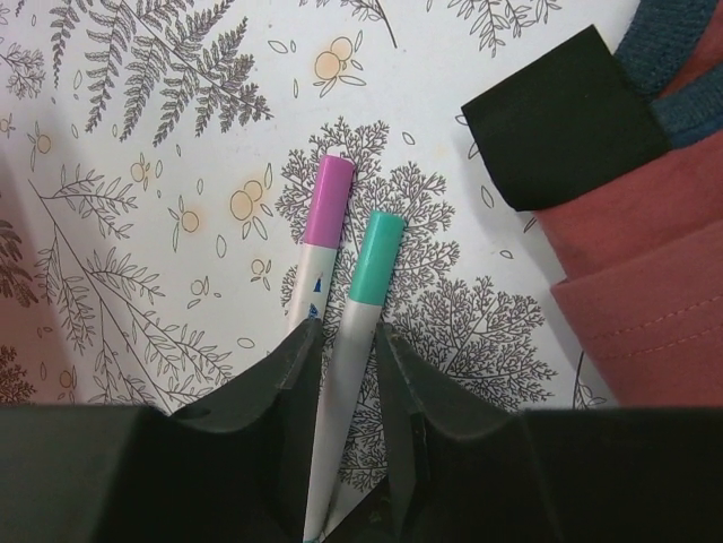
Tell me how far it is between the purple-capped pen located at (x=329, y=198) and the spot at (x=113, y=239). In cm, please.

10.3 centimetres

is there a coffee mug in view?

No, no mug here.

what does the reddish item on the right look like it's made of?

It looks like stitched fabric.

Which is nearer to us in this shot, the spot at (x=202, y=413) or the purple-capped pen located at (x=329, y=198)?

the spot at (x=202, y=413)

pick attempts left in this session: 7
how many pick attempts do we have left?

There are 7 pick attempts left.

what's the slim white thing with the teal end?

It's a marker pen with a teal cap.

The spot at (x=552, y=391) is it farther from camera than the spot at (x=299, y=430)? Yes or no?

yes

